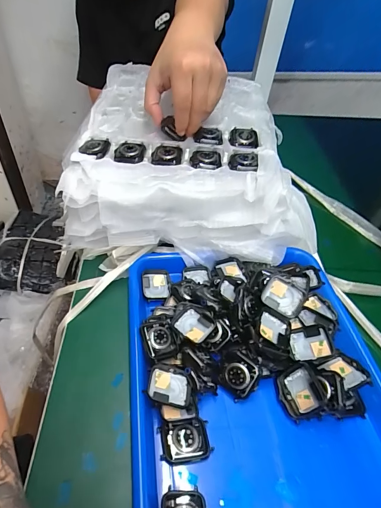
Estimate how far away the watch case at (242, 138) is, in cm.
44.5
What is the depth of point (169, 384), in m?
0.319
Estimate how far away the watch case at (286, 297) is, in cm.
37.8
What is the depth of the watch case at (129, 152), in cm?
42.9
